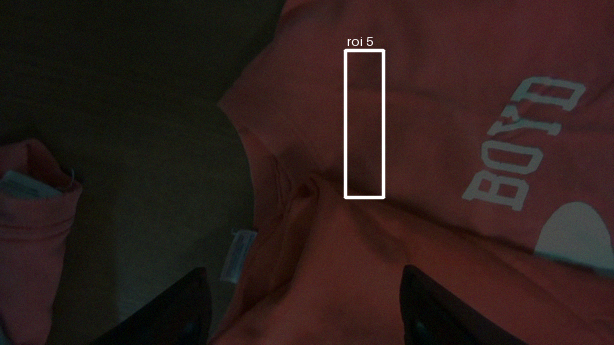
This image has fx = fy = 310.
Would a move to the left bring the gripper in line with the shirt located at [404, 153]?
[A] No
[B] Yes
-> A
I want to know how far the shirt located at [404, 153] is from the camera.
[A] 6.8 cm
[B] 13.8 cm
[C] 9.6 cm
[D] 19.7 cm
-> D
